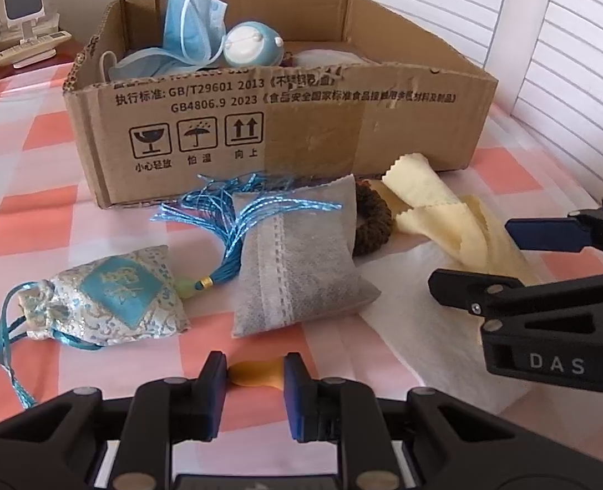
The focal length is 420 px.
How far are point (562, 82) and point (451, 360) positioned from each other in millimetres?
359

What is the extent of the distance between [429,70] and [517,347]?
156 mm

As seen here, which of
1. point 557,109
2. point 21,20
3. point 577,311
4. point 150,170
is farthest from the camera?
point 21,20

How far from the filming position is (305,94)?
0.654 ft

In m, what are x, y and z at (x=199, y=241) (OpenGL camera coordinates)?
(-0.052, 0.002, -0.209)

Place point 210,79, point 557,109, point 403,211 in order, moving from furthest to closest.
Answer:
point 557,109 → point 403,211 → point 210,79

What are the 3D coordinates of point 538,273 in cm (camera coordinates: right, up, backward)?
(14.5, -1.6, -22.2)

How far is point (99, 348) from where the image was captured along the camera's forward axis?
0.154m

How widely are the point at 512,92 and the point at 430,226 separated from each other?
0.989 ft

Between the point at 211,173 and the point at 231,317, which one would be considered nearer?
the point at 231,317

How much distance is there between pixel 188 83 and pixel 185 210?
0.072m

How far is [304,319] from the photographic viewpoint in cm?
17.5

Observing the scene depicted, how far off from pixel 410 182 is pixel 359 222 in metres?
0.043

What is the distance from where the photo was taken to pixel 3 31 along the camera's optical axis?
540 mm

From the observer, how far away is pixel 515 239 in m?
0.211

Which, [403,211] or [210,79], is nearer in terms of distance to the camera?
[210,79]

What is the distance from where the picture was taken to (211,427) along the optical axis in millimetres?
91

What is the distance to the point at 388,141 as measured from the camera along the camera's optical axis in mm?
237

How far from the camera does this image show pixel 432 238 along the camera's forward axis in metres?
0.219

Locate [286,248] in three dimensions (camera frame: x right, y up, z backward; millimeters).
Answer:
(-6, -2, -181)

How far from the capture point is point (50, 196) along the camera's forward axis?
0.220 meters

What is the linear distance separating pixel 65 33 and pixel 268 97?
0.561 meters

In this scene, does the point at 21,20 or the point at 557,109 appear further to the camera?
the point at 21,20
